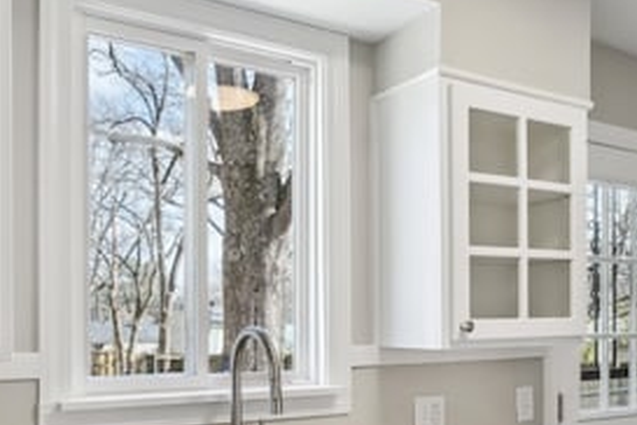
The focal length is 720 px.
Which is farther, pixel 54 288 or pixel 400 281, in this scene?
pixel 400 281

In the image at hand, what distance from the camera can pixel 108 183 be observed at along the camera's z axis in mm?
1922

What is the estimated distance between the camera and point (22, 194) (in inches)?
67.3

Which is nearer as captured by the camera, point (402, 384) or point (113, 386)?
point (113, 386)

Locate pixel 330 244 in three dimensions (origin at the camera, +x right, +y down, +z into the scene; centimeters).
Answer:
(3, 10, 218)

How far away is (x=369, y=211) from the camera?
2.27 meters

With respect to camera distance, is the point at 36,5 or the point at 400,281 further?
the point at 400,281

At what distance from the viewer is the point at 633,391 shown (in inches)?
117

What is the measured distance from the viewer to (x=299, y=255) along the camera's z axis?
7.21 ft

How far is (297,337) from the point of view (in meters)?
2.16

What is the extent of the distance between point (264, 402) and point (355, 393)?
304mm

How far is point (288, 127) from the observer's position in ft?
7.43

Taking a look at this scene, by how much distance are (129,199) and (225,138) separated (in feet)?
1.18

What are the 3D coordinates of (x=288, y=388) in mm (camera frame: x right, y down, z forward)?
(-88, 507, 2003)

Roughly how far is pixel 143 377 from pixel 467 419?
108 cm

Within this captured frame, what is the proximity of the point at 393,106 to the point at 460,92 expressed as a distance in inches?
9.0

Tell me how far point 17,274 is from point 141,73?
663mm

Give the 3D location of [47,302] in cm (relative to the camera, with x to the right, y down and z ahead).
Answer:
(-65, 22, 169)

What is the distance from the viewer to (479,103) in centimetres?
216

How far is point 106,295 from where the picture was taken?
73.7 inches

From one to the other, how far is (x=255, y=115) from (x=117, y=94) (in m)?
0.42
